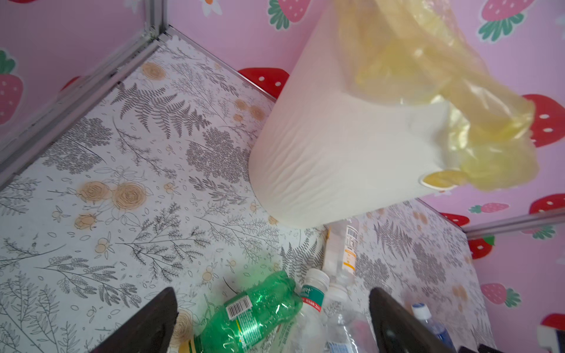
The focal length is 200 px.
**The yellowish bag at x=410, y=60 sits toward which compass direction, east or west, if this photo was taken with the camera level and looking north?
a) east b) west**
a) east

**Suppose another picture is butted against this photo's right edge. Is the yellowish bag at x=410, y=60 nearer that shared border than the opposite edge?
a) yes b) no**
a) yes

